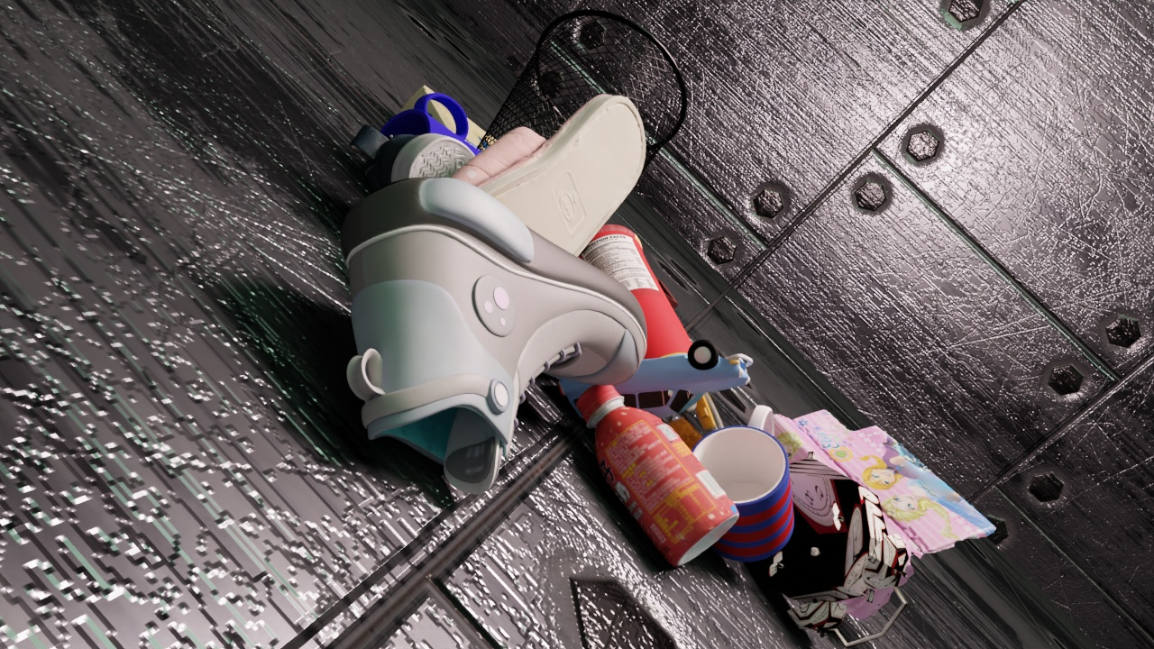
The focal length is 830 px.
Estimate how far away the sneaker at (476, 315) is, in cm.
49.7
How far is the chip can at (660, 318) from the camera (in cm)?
85.7
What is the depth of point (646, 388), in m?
0.626
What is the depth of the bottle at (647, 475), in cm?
59.3
